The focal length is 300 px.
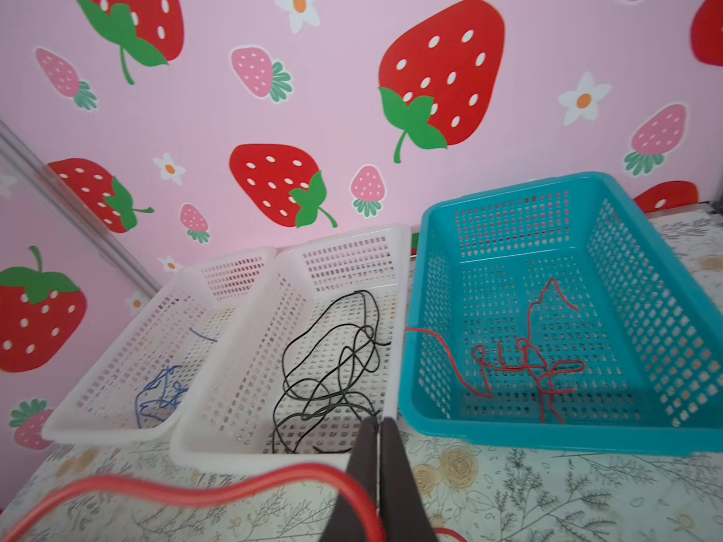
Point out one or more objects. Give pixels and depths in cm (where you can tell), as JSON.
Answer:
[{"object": "teal basket", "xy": [599, 441], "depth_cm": 20.3}, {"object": "red cable", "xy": [213, 496]}]

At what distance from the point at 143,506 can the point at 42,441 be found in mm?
378

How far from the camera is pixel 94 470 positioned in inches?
20.31

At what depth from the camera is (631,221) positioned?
1.069 ft

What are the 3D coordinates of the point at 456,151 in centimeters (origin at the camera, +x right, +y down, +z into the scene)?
(15.7, -18.3, 48.7)

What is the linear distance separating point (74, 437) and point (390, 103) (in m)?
0.611

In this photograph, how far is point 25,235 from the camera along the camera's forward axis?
2.113 feet

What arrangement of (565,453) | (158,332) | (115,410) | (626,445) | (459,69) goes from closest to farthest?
1. (626,445)
2. (565,453)
3. (459,69)
4. (115,410)
5. (158,332)

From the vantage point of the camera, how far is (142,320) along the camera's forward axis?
60.3 centimetres

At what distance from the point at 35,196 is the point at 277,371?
25.14 inches

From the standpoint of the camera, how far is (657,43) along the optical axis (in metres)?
0.355

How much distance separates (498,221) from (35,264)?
898 millimetres

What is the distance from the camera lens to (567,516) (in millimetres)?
260

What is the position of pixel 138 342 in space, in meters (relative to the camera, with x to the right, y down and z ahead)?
(-0.409, 0.122, 0.588)

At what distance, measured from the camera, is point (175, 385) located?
0.578m

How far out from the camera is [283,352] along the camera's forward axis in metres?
0.478

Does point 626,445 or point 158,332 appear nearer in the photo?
point 626,445

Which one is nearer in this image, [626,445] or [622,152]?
[626,445]
